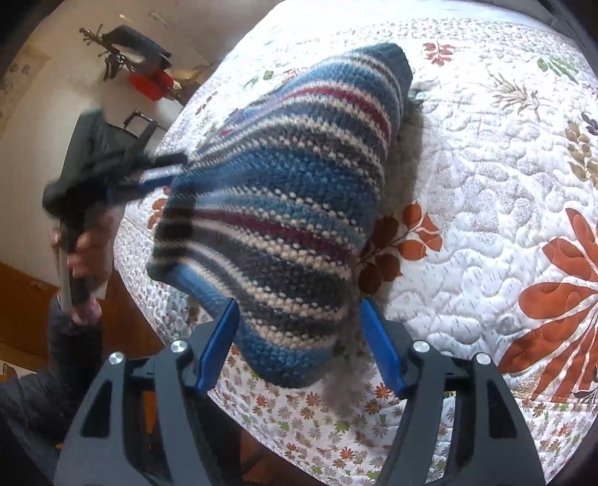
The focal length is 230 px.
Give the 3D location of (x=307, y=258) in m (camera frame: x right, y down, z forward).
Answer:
(0.003, 0.006, 0.116)

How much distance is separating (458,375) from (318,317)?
7.6cm

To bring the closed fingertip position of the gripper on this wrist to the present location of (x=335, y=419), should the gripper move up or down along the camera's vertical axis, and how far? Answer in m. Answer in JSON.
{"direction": "down", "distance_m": 0.111}

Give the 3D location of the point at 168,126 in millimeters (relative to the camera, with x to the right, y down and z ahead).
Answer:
(-1274, -1141, 1716)

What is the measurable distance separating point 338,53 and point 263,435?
0.597 meters

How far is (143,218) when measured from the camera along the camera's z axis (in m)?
0.459

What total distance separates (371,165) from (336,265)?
2.50 inches

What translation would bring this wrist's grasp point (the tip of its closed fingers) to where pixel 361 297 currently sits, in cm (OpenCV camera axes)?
(4.9, 0.6, 5.3)

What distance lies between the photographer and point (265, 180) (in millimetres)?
126

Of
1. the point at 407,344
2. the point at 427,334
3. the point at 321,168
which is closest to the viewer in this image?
the point at 407,344

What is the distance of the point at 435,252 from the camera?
160mm

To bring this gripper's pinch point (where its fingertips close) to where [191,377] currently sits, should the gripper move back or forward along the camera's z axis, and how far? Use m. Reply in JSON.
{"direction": "back", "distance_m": 0.066}

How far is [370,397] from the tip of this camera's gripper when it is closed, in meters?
0.102

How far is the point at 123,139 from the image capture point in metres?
1.450

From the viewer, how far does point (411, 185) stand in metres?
0.184

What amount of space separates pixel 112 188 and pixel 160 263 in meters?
0.115

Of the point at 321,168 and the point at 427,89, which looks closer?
the point at 321,168

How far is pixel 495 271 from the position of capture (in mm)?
128

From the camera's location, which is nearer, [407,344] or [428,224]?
[407,344]

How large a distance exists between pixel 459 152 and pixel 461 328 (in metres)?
0.153

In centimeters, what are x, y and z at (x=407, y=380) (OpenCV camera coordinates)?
(3.7, 4.6, 6.3)

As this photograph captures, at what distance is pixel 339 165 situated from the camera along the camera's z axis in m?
0.119

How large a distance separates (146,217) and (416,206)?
0.534 m

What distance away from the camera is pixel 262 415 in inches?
7.30

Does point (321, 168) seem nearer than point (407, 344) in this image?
No

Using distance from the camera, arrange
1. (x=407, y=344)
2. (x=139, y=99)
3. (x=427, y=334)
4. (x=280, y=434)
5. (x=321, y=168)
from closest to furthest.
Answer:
(x=407, y=344) < (x=321, y=168) < (x=427, y=334) < (x=280, y=434) < (x=139, y=99)

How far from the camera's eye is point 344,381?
16.3cm
